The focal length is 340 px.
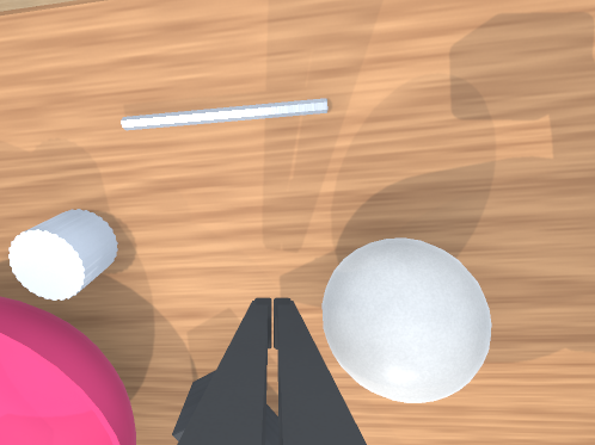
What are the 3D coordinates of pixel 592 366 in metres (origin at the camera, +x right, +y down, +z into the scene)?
(0.135, 0.067, 0.169)

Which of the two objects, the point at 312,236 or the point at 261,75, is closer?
the point at 261,75

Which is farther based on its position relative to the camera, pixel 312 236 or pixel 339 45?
pixel 312 236

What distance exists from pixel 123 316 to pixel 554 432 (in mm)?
226

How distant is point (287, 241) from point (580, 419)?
0.171 metres

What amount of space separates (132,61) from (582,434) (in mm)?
272

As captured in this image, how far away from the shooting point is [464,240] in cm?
14.9

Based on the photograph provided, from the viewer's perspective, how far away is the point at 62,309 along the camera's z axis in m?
0.168

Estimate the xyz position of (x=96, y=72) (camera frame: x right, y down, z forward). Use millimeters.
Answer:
(-79, -59, 128)

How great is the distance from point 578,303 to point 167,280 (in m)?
0.183

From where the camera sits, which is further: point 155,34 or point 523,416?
point 523,416

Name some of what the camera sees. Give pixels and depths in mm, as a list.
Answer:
- cap (62, 254): 129 mm
- ball (406, 320): 102 mm
- bowl (2, 407): 188 mm

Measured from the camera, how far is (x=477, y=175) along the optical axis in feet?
0.457

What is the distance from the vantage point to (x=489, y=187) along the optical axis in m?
0.141

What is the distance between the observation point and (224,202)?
146mm

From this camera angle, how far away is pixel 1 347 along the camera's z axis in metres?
0.174

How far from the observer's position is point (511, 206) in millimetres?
143

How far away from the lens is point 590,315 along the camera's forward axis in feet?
0.524
